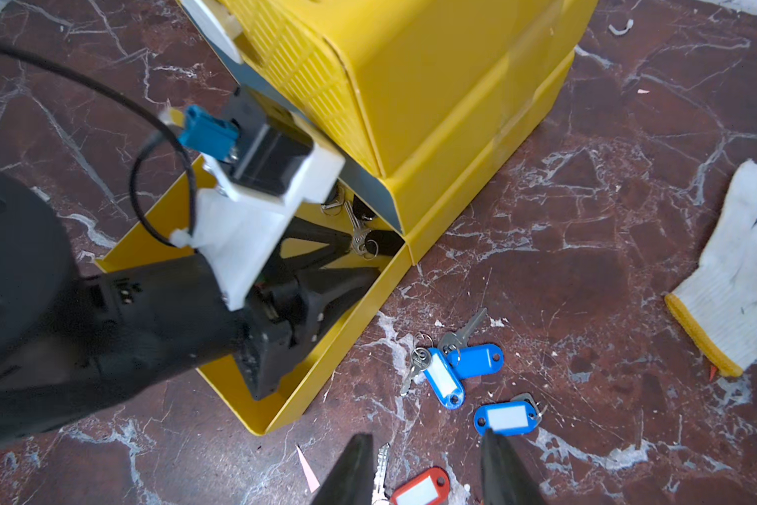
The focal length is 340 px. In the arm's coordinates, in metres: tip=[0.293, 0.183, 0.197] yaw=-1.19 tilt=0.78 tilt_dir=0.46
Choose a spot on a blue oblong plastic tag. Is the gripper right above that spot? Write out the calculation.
Blue oblong plastic tag: pixel (438, 373)
Spot straight below the gripper: (445, 399)
Gap right in the picture ≈ -0.006 m
Gap up in the picture ≈ 0.018 m
Picture right, in the arm's axes = (cos(yaw), sin(yaw)) = (cos(-1.19), sin(-1.19)) = (0.372, -0.928)
Picture up, in the arm's axes = (-sin(yaw), cos(yaw)) = (0.928, 0.372)
Move = gap right × picture right + gap up × picture up = -0.006 × (0.372, -0.928) + 0.018 × (0.928, 0.372) = (0.014, 0.012) m
Goal = tip + move = (0.293, 0.183) + (0.014, 0.012) = (0.307, 0.195) m
Distance to move = √(0.014² + 0.012²) = 0.018 m
Lined up (within 0.02 m)? 0.018 < 0.02, so yes
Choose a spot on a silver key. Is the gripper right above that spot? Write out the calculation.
Silver key: pixel (455, 339)
Spot straight below the gripper: (445, 399)
Gap right in the picture ≈ 0.009 m
Gap up in the picture ≈ 0.044 m
Picture right, in the arm's axes = (cos(yaw), sin(yaw)) = (cos(-1.19), sin(-1.19)) = (0.372, -0.928)
Picture up, in the arm's axes = (-sin(yaw), cos(yaw)) = (0.928, 0.372)
Move = gap right × picture right + gap up × picture up = 0.009 × (0.372, -0.928) + 0.044 × (0.928, 0.372) = (0.044, 0.008) m
Goal = tip + move = (0.293, 0.183) + (0.044, 0.008) = (0.337, 0.191) m
Distance to move = √(0.044² + 0.008²) = 0.045 m
Lined up (within 0.02 m)? 0.045 ≥ 0.02, so no
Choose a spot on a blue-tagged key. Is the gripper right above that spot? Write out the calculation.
Blue-tagged key: pixel (511, 418)
Spot straight below the gripper: (445, 399)
Gap right in the picture ≈ 0.053 m
Gap up in the picture ≈ -0.014 m
Picture right, in the arm's axes = (cos(yaw), sin(yaw)) = (cos(-1.19), sin(-1.19)) = (0.372, -0.928)
Picture up, in the arm's axes = (-sin(yaw), cos(yaw)) = (0.928, 0.372)
Move = gap right × picture right + gap up × picture up = 0.053 × (0.372, -0.928) + (-0.014) × (0.928, 0.372) = (0.007, -0.054) m
Goal = tip + move = (0.293, 0.183) + (0.007, -0.054) = (0.300, 0.129) m
Distance to move = √(0.007² + (-0.054)²) = 0.054 m
Lined up (within 0.02 m)? 0.054 ≥ 0.02, so no
